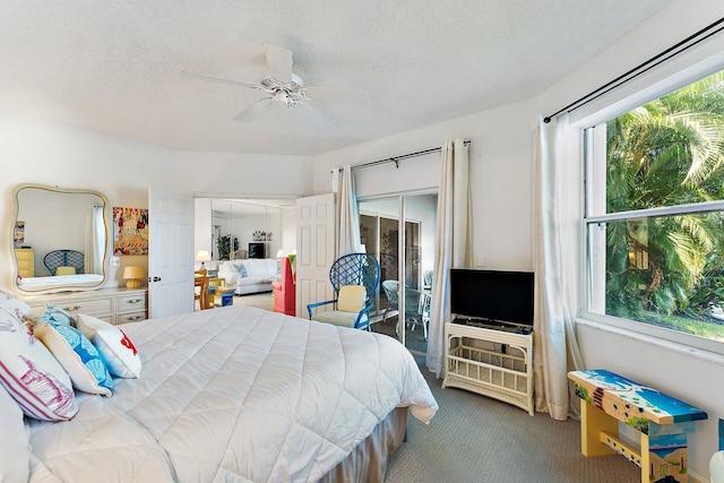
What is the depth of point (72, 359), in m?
1.252
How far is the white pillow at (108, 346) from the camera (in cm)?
144.0
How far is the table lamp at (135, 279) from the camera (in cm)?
376.6
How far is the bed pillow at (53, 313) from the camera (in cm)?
150.5
